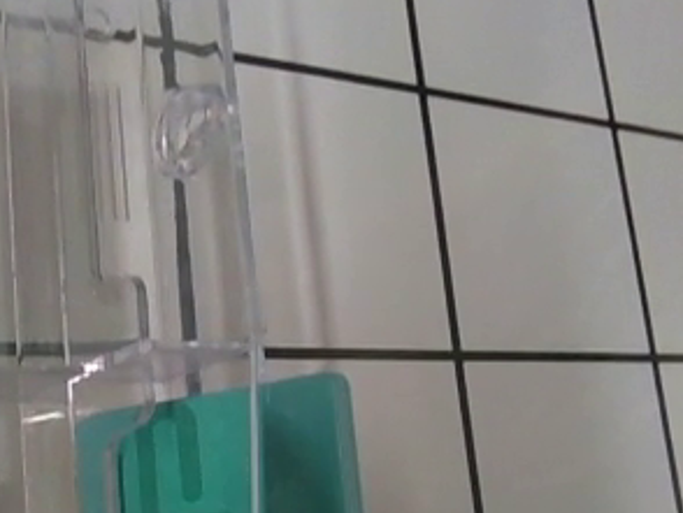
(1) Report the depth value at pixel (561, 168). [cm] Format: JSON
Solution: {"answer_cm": 37.9}
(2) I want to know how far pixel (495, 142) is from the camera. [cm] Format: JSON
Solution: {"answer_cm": 36.3}
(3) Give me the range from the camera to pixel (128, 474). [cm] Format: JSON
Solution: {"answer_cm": 16.4}
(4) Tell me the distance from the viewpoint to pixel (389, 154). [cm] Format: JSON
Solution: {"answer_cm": 33.2}
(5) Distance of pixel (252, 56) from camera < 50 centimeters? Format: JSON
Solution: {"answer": true}
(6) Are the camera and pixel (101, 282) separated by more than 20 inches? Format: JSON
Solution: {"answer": false}
